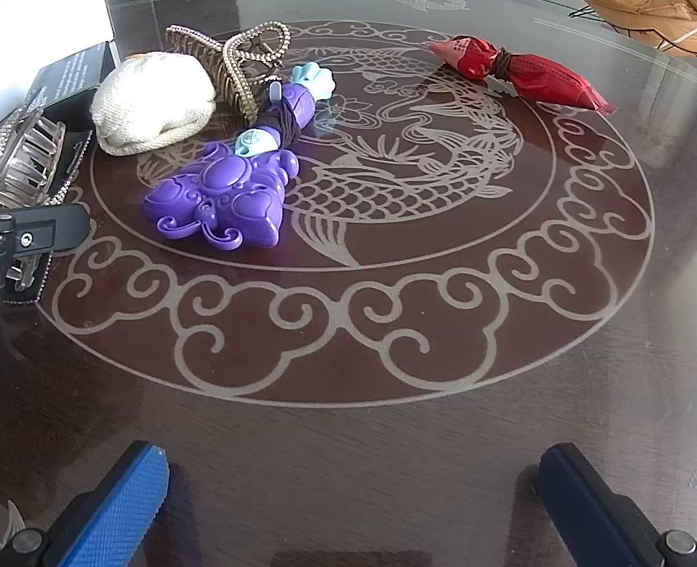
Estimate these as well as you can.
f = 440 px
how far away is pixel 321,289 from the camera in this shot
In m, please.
0.150
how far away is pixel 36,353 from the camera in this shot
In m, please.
0.134
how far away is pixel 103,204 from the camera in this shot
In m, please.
0.185
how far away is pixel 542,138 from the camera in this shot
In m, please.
0.218
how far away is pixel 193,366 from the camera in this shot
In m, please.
0.131
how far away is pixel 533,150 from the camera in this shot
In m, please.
0.209
